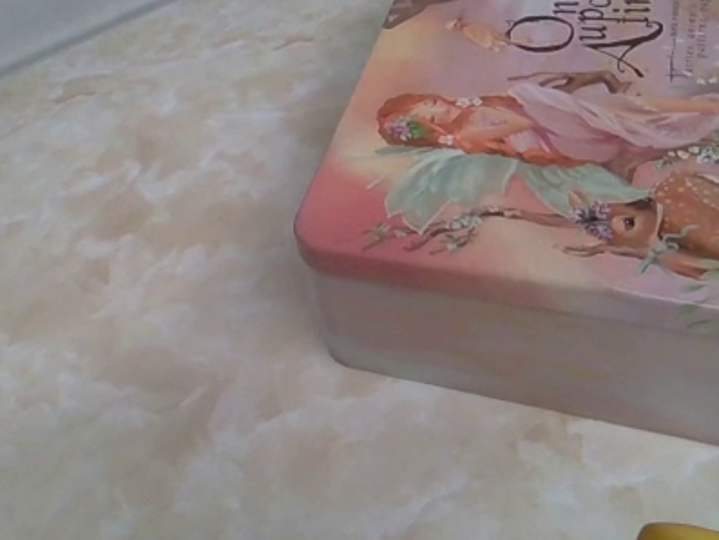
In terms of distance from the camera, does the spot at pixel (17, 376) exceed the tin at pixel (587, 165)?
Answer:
Yes.
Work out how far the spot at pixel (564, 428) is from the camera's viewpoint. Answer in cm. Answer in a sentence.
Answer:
From where the picture was taken, the spot at pixel (564, 428) is about 29 centimetres away.
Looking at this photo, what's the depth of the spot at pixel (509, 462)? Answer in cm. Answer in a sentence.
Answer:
In this image, the depth of the spot at pixel (509, 462) is roughly 29 centimetres.
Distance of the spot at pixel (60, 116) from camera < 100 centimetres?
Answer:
Yes.
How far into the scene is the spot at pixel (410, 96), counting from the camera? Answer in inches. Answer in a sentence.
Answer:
Looking through the camera, the spot at pixel (410, 96) is about 12 inches away.
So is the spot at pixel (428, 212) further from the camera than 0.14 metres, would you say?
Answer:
Yes.
